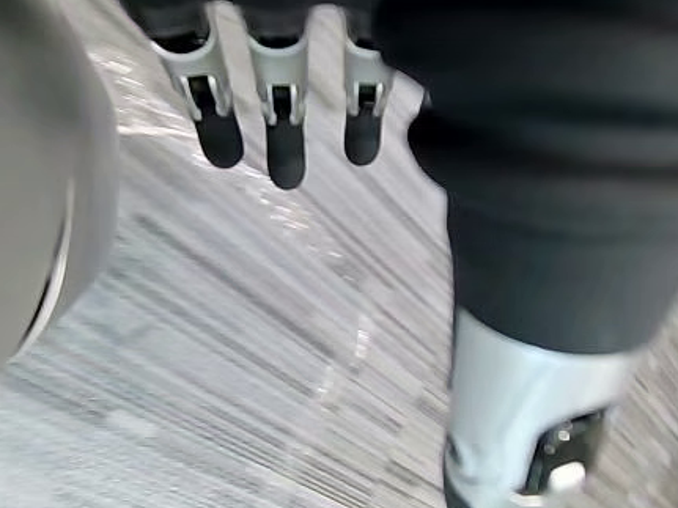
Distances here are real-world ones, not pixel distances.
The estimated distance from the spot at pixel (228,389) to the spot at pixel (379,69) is 588 millimeters.
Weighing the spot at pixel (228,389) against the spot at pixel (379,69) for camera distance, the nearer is the spot at pixel (379,69).
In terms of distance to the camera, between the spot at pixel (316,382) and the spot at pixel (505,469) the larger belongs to the spot at pixel (316,382).
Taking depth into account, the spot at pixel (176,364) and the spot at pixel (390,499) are 472 millimeters apart.
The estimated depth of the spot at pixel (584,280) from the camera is 63 millimeters.
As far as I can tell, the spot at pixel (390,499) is 834 millimeters from the camera.
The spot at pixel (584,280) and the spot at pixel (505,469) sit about 38 millimeters from each other.
